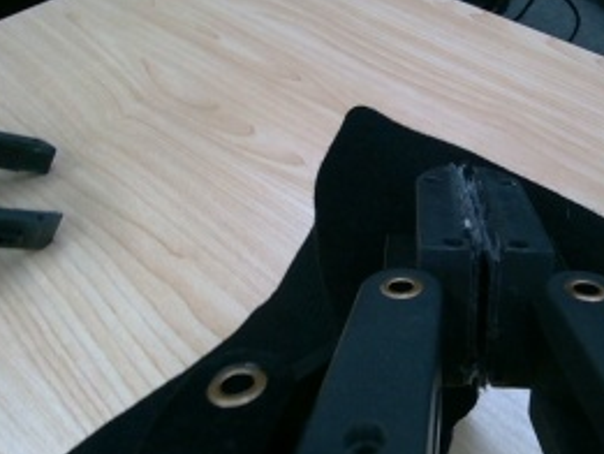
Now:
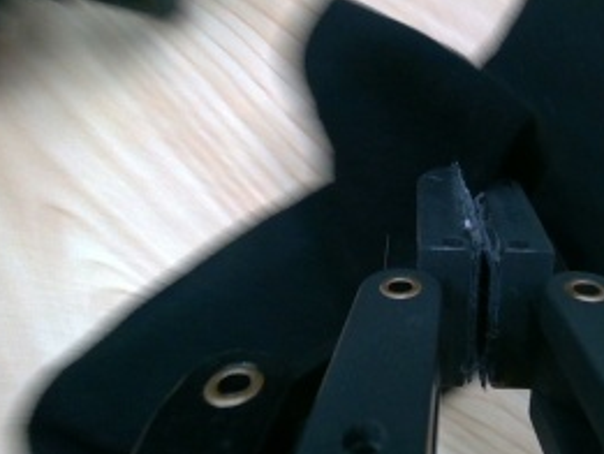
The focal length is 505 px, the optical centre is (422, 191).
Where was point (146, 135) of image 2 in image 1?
[11, 352]
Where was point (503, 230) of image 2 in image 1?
on the gripper
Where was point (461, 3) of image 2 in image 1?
[266, 234]
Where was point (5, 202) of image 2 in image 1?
out of view
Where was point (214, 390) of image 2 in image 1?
on the gripper
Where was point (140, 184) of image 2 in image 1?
[0, 396]
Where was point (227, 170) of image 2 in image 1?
[75, 379]
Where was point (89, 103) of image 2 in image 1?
out of view
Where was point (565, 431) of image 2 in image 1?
on the gripper
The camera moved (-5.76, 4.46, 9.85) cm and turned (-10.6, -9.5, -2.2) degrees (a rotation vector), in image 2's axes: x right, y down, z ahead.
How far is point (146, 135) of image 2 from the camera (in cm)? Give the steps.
In image 1: (11, 352)
Lens distortion: small
Corrected for the turn = (11, 352) rotated by (10.6, 9.5, 2.2) degrees = (142, 230)
Parallax in y = 230 - 135 = 95 px
Pixels from centre = 230 - 191 = 39 px
Depth = (focal length * move down - pixels from centre * move ahead) / parallax = (505 * 4.46 - 39 * 9.85) / 95 = (2252.3 - 384.15) / 95 = 1868.15 / 95 = 19.7 cm
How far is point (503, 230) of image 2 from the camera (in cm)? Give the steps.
In image 1: it moves with the camera, so can't triangulate
Depth by eye: about 8.4 cm
